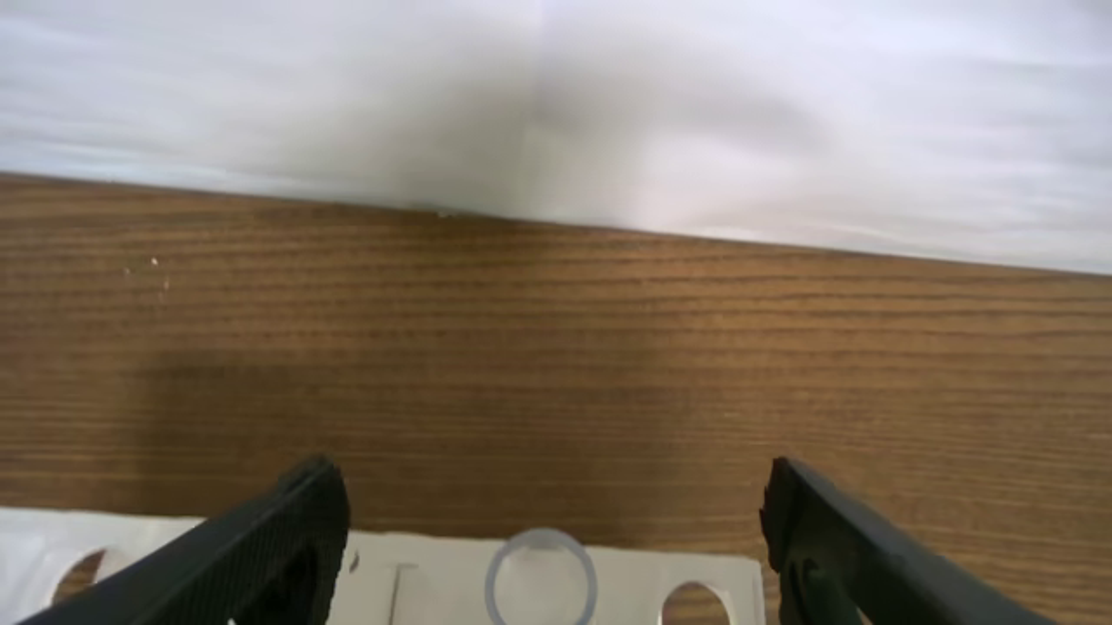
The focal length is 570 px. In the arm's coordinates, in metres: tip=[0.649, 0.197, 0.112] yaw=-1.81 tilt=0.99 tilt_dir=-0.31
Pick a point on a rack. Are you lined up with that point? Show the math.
Rack: pixel (436, 582)
Where the gripper would land if lowered straight down: (516, 556)
Error right in the image ≈ -0.027 m
Error up in the image ≈ -0.009 m
Image right, in the arm's axes = (cos(yaw), sin(yaw)) = (cos(-1.81), sin(-1.81)) = (-0.237, -0.972)
Image up, in the arm's axes = (-sin(yaw), cos(yaw)) = (0.972, -0.237)
Move = error right × image right + error up × image up = -0.027 × (-0.237, -0.972) + (-0.009) × (0.972, -0.237) = (-0.002, 0.028) m
Goal = tip + move = (0.649, 0.197) + (-0.002, 0.028) = (0.647, 0.225) m
Length of the move = √((-0.002)² + 0.028²) = 0.028 m
Lined up (within 0.02 m)? 0.028 ≥ 0.02, so no
